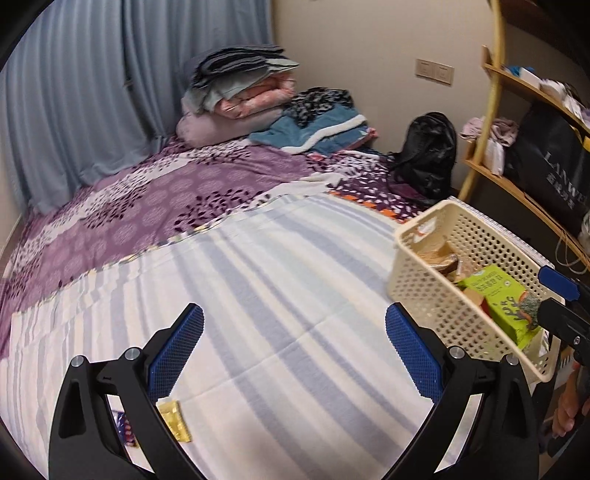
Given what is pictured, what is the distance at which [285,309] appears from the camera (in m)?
0.30

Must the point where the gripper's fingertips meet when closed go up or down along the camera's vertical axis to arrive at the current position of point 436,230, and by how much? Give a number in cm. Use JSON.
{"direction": "up", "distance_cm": 5.5}

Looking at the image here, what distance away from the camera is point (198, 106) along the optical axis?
0.93m

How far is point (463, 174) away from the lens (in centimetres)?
72.8

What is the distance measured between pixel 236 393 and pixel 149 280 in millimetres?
275

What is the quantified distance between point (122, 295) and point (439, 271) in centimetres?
52.8

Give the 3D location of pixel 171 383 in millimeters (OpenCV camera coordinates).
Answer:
(-47, 55, 67)

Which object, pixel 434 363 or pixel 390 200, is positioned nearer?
pixel 434 363

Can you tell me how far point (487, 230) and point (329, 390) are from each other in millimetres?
338

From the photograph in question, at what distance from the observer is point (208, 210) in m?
0.65

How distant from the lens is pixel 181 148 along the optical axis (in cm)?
104.1

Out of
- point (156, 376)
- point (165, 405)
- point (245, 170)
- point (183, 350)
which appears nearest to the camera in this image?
point (156, 376)

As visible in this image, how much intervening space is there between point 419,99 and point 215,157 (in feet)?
3.12

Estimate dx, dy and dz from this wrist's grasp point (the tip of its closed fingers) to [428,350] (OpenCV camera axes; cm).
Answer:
(5.2, 0.6, -6.3)

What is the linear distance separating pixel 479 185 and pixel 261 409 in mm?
1018

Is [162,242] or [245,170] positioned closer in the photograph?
[162,242]

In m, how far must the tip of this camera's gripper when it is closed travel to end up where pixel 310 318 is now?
0.17

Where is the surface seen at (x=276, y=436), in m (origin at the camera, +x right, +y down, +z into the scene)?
(-0.017, 0.205, 0.174)

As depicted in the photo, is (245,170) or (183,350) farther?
(245,170)

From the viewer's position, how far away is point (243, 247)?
425 millimetres

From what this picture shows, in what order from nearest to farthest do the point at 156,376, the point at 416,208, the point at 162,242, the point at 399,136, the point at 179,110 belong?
the point at 156,376, the point at 162,242, the point at 416,208, the point at 399,136, the point at 179,110

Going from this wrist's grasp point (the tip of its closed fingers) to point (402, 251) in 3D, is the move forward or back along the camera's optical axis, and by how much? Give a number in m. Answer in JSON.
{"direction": "forward", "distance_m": 0.113}

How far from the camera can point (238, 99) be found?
3.123 feet

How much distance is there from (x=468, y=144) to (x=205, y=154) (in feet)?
3.47

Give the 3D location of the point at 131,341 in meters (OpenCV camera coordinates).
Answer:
(-0.247, 0.152, 0.260)

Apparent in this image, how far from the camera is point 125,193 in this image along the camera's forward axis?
0.76 metres

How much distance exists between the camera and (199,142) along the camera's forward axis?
103.2 cm
